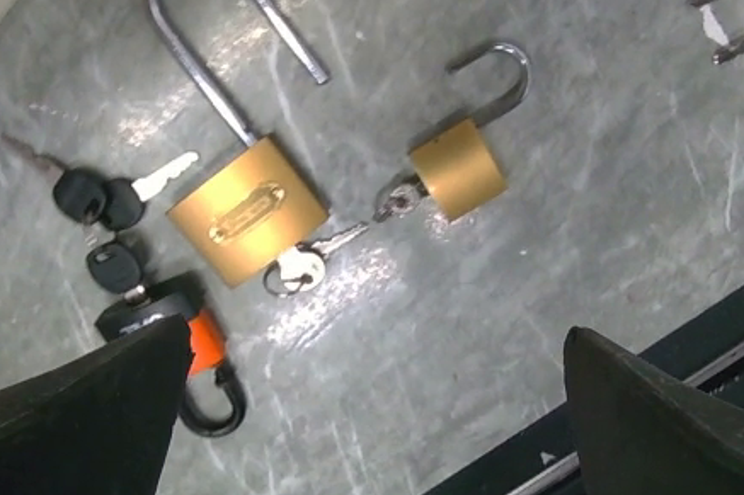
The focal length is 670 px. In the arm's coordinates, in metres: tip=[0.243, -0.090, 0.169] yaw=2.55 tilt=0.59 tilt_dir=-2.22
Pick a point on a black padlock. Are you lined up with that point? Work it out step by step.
Black padlock: pixel (177, 296)
Going straight down, the gripper lands at: (377, 196)
Gap right in the picture ≈ -0.088 m
Gap up in the picture ≈ -0.041 m
Picture right, in the arm's axes = (cos(yaw), sin(yaw)) = (cos(2.55), sin(2.55)) = (-0.830, 0.558)
Picture up, in the arm's axes = (-sin(yaw), cos(yaw)) = (-0.558, -0.830)
Move = gap right × picture right + gap up × picture up = -0.088 × (-0.830, 0.558) + (-0.041) × (-0.558, -0.830) = (0.096, -0.015) m
Goal = tip + move = (0.243, -0.090) + (0.096, -0.015) = (0.339, -0.105) m
Length of the move = √(0.096² + (-0.015)²) = 0.097 m
Lined up (within 0.02 m)? 0.097 ≥ 0.02, so no
